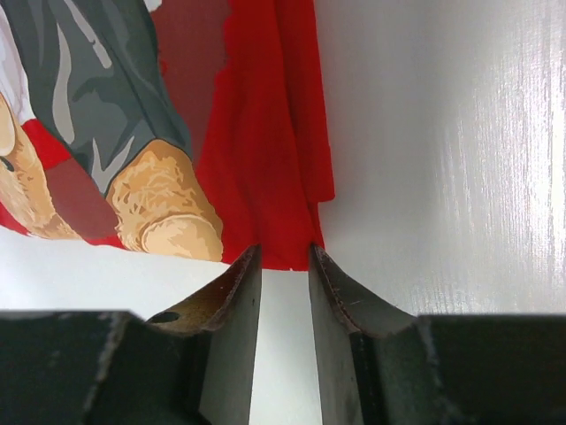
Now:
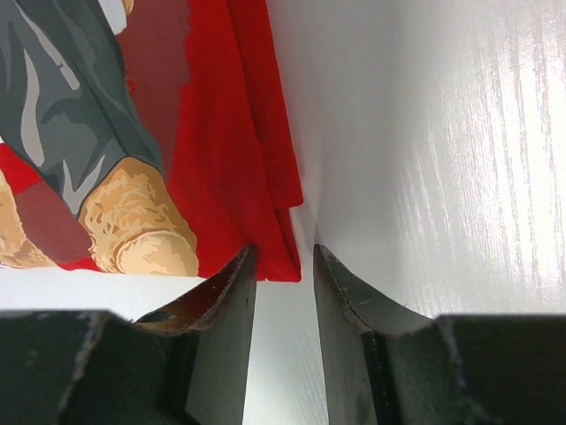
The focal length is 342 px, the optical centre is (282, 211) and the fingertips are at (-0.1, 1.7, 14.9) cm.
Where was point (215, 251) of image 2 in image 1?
[240, 238]
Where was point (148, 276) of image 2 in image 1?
[171, 258]
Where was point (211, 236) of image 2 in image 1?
[238, 224]
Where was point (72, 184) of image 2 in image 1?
[101, 163]
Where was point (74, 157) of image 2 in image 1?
[104, 136]
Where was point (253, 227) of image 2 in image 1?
[280, 218]
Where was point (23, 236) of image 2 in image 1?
[52, 210]
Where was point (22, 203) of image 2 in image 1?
[52, 178]
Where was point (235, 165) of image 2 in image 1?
[266, 153]
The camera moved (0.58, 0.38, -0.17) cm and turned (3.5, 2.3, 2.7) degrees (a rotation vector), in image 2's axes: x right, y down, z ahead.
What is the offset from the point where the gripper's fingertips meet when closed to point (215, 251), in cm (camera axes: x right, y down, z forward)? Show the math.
Match in image 1: (240, 238)
Lens distortion: small
Without the rotation = (240, 238) rotated by (-3.5, -2.3, -2.7) degrees = (227, 262)
Disparity in x = 227 - 215 = 12 px
Pixels from centre = 227 - 282 = -55 px
Depth = (focal length * move right - pixels from centre * move ahead) / disparity = (342 * 0.58 - (-55) * (-0.17)) / 12 = (198.36 - 9.35) / 12 = 189.01 / 12 = 15.8 cm
Right of the camera = (x - centre x) * depth / focal length = (215 - 282) * 15.8 / 342 = -3.1 cm
Down from the camera = (y - centre y) * depth / focal length = (251 - 211) * 15.8 / 342 = 1.8 cm
Offset = (right, down, depth) - fingertips = (-3.1, 1.8, 15.8) - (-0.1, 1.7, 14.9) = (-3.0, 0.1, 0.9) cm
Between the fingers? maybe
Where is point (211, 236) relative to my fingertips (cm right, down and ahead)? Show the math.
Match in image 1: (238, 224)
Lens distortion: small, but there's too little parallax to triangulate reliably
Estimated depth ≈ 15.8 cm
Right of the camera = (x - centre x) * depth / focal length = (211 - 282) * 15.8 / 342 = -3.3 cm
Down from the camera = (y - centre y) * depth / focal length = (236 - 211) * 15.8 / 342 = 1.2 cm
Offset = (right, down, depth) - fingertips = (-3.3, 1.2, 15.8) - (-0.1, 1.7, 14.9) = (-3.2, -0.5, 0.9) cm
Between the fingers? maybe
